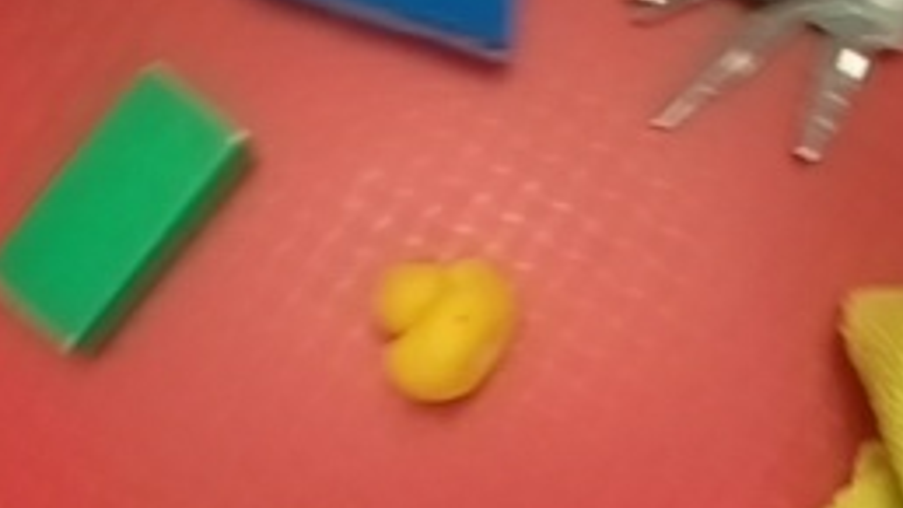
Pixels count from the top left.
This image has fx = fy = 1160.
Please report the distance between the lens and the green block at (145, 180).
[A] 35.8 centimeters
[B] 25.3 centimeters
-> [B] 25.3 centimeters
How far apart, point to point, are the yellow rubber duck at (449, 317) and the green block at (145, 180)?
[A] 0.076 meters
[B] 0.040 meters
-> [A] 0.076 meters
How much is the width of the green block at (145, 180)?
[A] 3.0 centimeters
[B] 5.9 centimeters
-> [A] 3.0 centimeters
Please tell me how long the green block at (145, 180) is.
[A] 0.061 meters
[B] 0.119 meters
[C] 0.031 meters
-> [A] 0.061 meters
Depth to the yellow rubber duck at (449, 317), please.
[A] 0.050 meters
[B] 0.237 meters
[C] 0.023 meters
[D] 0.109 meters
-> [B] 0.237 meters
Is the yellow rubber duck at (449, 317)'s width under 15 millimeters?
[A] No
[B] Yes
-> [A] No
